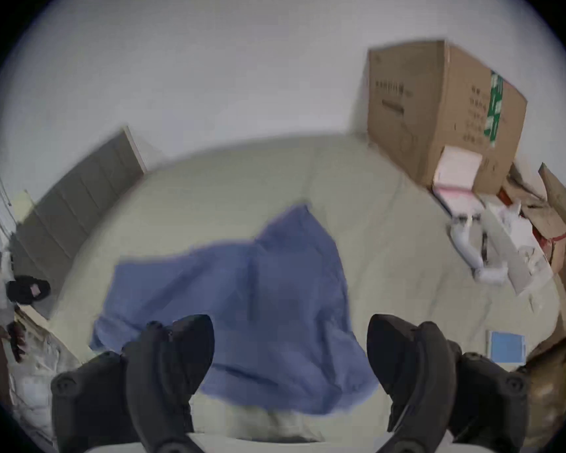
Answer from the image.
Looking at this photo, is pixel (249, 318) or pixel (329, 394) farther from where the picture was taken?
[1] pixel (329, 394)
[2] pixel (249, 318)
[2] pixel (249, 318)
Looking at this photo, is pixel (159, 287) or pixel (245, 176) farther from where the picture was taken?
[1] pixel (159, 287)
[2] pixel (245, 176)
[2] pixel (245, 176)
Looking at this photo, is pixel (199, 137) or pixel (426, 275) farther from where the picture was taken?
[1] pixel (199, 137)
[2] pixel (426, 275)
[1] pixel (199, 137)
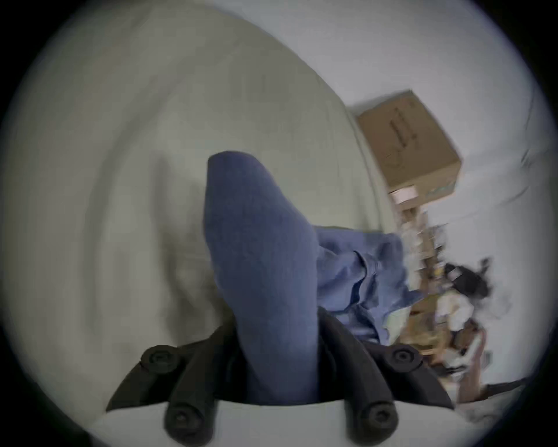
Looking at this photo, is pixel (361, 142) or pixel (168, 264) farther from where the picture was taken?
[1] pixel (361, 142)
[2] pixel (168, 264)
[1] pixel (361, 142)
Looking at this photo, is pixel (159, 223) or pixel (398, 164) farther from where the picture was taken?
[1] pixel (398, 164)
[2] pixel (159, 223)
[1] pixel (398, 164)
Looking at this photo, is pixel (168, 275) or pixel (249, 90) farther from where the picture was taken?
[1] pixel (168, 275)
[2] pixel (249, 90)
[2] pixel (249, 90)
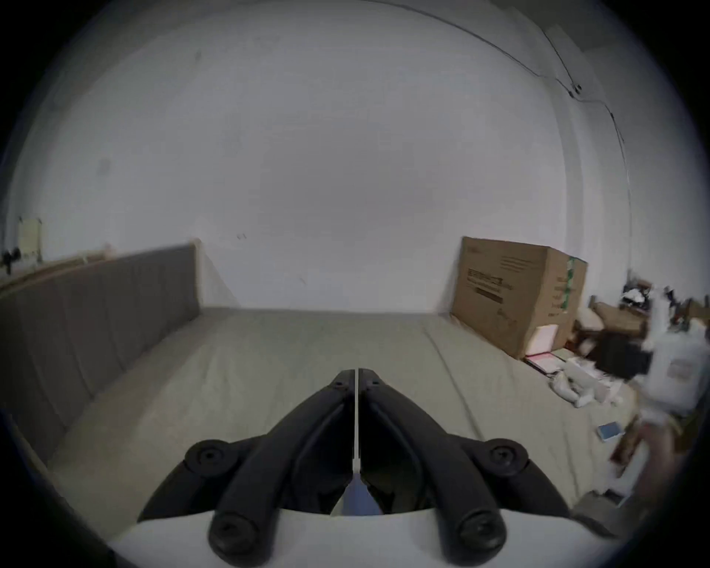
Looking at this photo, is pixel (424, 148) or pixel (409, 371) farther from where the picture was taken?
[1] pixel (409, 371)
[2] pixel (424, 148)
[2] pixel (424, 148)
Looking at this photo, is pixel (318, 199) or pixel (395, 282) farther from where the picture was taken?
[1] pixel (318, 199)
[2] pixel (395, 282)
[2] pixel (395, 282)
